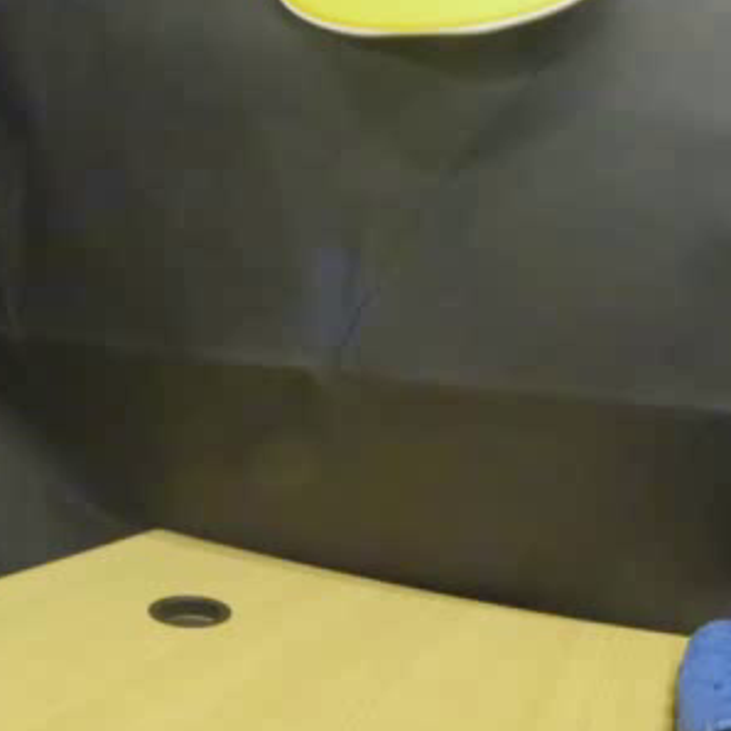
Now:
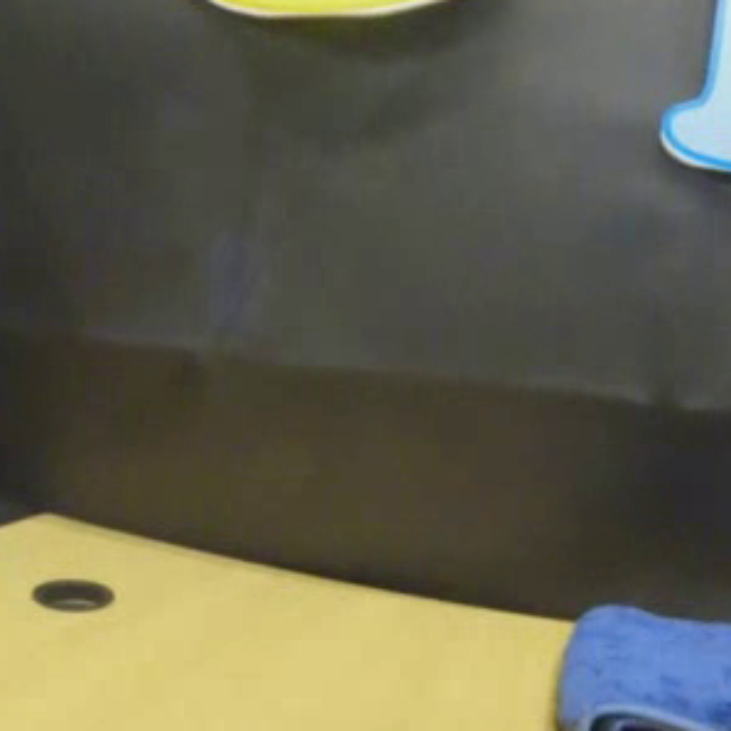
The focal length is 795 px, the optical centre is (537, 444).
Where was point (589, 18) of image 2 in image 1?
[687, 31]
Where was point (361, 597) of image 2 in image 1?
[477, 612]
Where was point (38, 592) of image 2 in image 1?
[153, 608]
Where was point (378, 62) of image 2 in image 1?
[480, 79]
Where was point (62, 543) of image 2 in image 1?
[176, 559]
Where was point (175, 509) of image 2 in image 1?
[289, 524]
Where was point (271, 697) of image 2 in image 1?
[390, 712]
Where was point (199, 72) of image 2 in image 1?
[299, 91]
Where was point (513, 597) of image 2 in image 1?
[630, 612]
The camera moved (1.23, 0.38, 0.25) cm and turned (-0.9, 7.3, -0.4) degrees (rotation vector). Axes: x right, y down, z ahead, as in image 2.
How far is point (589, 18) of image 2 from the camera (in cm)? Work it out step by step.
Match in image 1: (687, 31)
Lens distortion: too large to triangulate
Estimated depth ≈ 58.8 cm
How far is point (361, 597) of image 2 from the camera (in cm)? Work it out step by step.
Match in image 1: (477, 612)
Lens distortion: too large to triangulate
Estimated depth ≈ 63.0 cm
